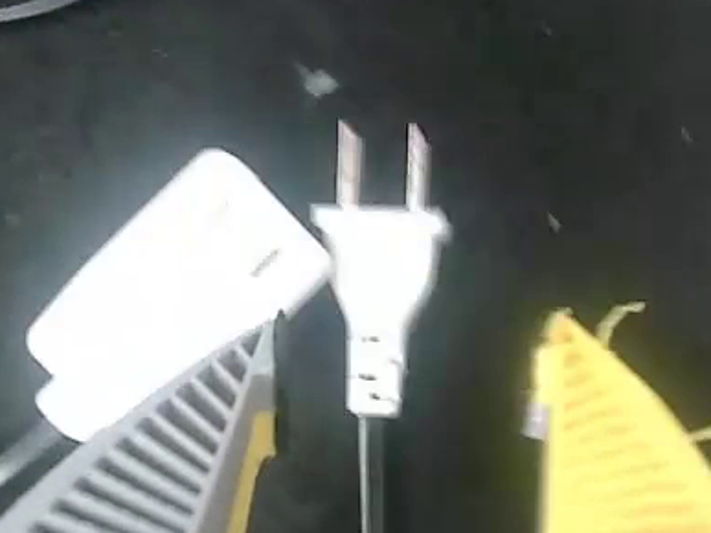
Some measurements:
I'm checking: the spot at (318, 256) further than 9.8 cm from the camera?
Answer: Yep
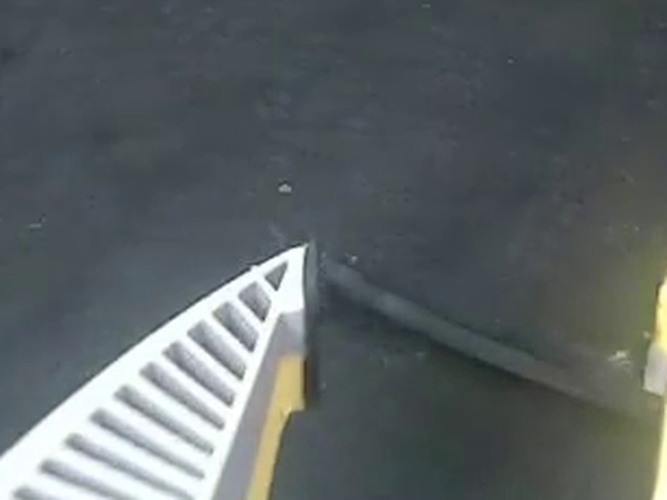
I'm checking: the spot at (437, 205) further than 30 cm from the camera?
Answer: Nope
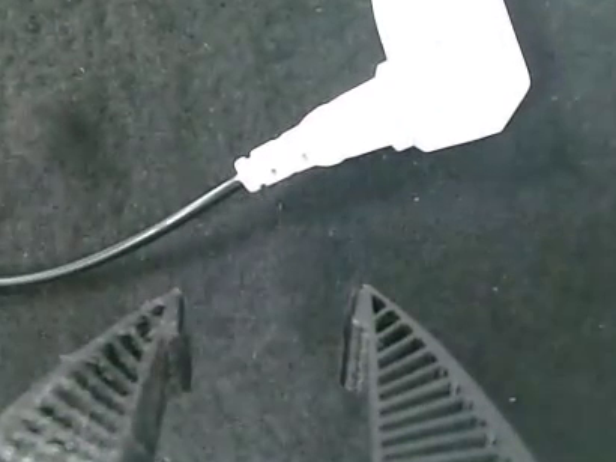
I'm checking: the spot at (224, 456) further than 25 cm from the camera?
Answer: Nope
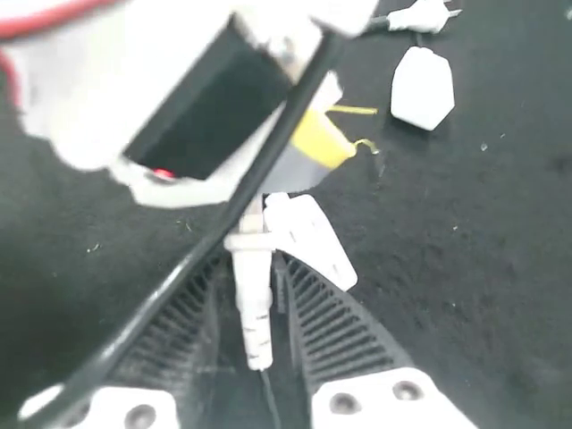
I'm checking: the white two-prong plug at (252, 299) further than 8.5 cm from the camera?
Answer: Yep
